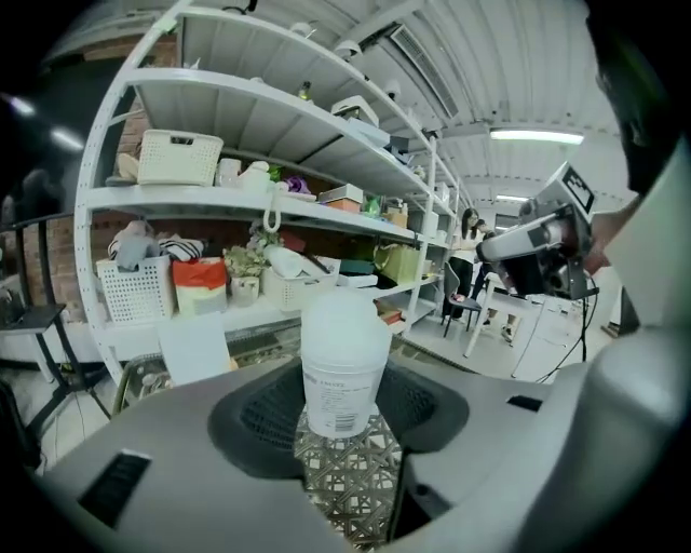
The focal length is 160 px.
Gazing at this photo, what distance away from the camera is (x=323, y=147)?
2.568ft

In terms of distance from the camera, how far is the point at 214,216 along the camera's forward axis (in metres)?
0.80

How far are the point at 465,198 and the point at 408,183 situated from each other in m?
4.02

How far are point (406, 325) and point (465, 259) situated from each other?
1214 mm

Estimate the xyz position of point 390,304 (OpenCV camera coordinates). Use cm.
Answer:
(52.9, 30.3, 173.6)

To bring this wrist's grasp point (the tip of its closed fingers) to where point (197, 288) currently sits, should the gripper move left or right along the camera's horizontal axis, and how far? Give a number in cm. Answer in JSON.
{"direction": "left", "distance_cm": 45.5}

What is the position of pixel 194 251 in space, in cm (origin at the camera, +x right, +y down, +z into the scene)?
(-55.1, -9.5, 48.6)

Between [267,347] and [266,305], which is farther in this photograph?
[266,305]

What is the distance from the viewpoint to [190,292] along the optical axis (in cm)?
39.6

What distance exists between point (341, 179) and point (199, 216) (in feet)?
3.66

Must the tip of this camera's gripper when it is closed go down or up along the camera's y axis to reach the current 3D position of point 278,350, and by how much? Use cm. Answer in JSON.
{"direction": "down", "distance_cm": 11.7}

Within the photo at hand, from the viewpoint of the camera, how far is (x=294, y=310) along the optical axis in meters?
0.61

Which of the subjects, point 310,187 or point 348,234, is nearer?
point 310,187

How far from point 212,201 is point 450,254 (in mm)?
2523

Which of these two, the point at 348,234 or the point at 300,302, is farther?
the point at 348,234

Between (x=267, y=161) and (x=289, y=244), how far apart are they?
0.67 meters

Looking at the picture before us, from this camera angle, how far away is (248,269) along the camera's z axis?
647mm

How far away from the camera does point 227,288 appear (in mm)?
659

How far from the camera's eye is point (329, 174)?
1199 millimetres

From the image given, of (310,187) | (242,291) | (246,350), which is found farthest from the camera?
(310,187)

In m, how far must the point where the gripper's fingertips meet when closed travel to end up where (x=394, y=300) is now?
1.91

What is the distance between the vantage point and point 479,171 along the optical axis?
261.6cm

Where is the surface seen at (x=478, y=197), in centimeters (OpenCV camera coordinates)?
(405.6, -236.0, 371.9)

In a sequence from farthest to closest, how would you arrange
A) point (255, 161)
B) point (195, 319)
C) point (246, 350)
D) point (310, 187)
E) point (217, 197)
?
point (310, 187), point (255, 161), point (217, 197), point (246, 350), point (195, 319)

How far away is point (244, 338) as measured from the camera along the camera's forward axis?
348mm

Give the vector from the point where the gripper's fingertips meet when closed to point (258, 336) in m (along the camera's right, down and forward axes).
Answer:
(-0.216, 0.097, 0.259)

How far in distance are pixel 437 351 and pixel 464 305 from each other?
57.4cm
